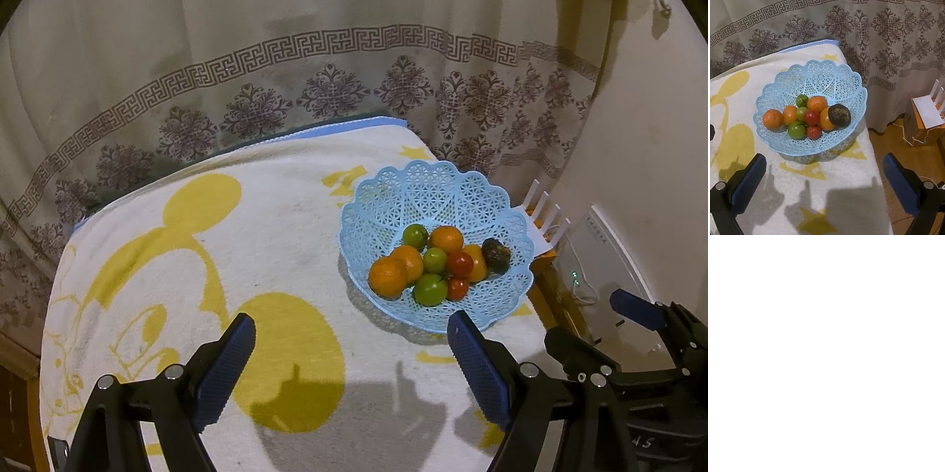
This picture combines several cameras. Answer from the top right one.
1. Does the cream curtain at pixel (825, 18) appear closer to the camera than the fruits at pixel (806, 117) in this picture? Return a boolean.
False
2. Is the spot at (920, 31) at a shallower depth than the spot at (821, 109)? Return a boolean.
False
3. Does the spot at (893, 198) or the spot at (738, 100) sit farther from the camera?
The spot at (893, 198) lies farther out.
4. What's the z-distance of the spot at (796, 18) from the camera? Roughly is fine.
The camera is 435 millimetres from the spot at (796, 18).
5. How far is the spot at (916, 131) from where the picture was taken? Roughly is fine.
Maybe 753 millimetres.
